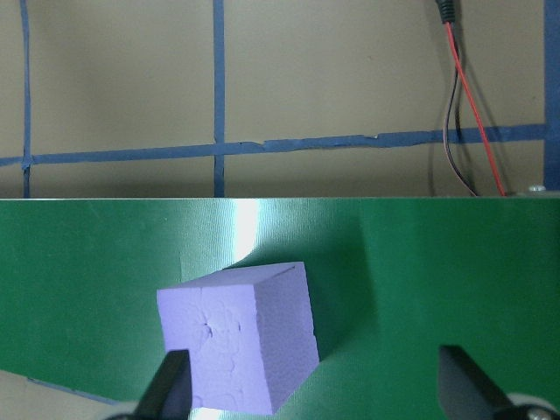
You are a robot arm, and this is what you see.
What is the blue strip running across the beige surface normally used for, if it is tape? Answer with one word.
Marking
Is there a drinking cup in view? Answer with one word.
No
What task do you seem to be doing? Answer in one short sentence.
I seem to be reaching for a purple block on a green surface.
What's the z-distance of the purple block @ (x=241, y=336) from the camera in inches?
7.3in
